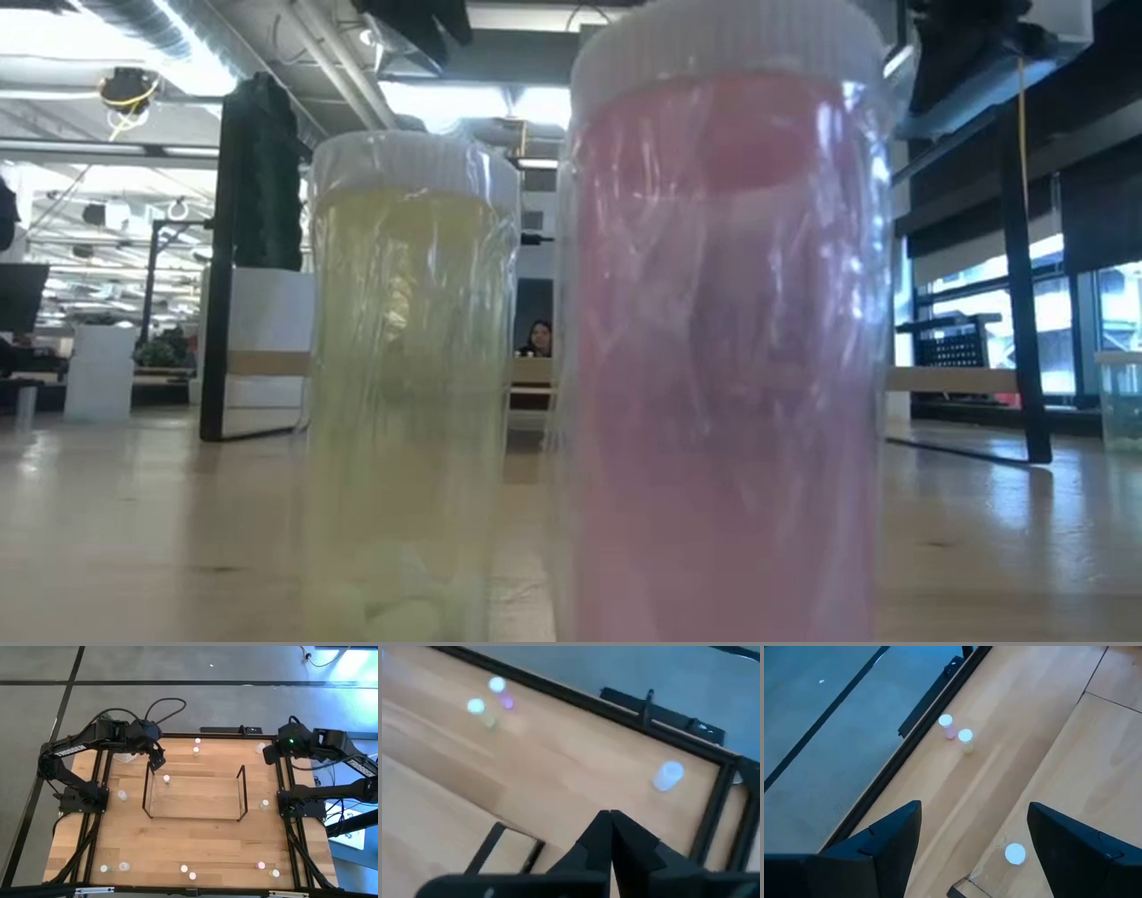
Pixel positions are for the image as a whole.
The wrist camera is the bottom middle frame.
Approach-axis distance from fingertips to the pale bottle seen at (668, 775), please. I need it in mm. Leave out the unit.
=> 242
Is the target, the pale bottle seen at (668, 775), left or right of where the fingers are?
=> right
